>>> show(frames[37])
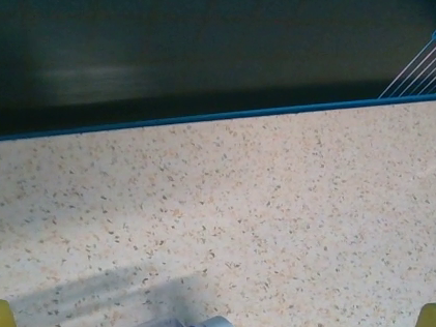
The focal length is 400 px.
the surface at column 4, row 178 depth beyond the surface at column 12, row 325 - 165 mm
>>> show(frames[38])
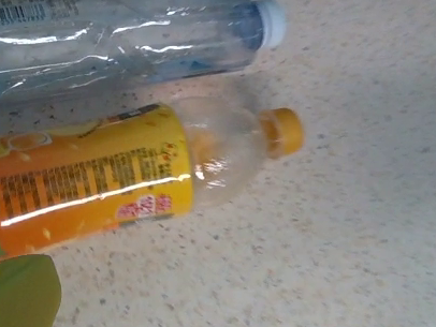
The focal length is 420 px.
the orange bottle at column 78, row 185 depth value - 190 mm
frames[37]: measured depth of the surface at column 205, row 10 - 267 mm
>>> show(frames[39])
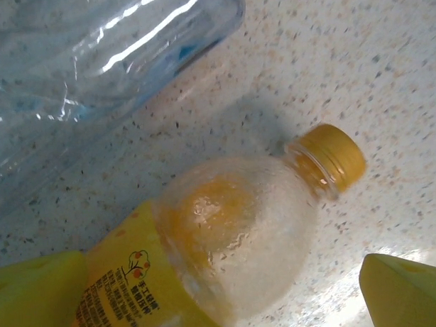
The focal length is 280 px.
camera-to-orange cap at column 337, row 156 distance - 112 mm
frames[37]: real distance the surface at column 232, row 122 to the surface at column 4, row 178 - 187 mm
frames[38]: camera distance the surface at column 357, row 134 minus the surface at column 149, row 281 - 68 mm
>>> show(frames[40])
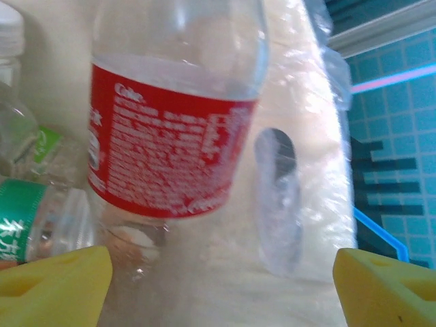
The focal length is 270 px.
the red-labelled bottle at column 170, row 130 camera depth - 79 mm
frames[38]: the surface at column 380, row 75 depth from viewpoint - 340 mm
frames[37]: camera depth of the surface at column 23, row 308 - 219 mm
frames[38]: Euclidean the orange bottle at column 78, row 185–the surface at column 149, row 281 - 90 mm
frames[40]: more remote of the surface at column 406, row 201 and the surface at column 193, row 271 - The surface at column 406, row 201
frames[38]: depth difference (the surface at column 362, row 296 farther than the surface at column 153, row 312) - 52 mm
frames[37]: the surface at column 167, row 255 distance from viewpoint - 266 mm
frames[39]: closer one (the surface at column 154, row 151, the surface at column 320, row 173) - The surface at column 320, row 173
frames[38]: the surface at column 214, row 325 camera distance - 264 mm
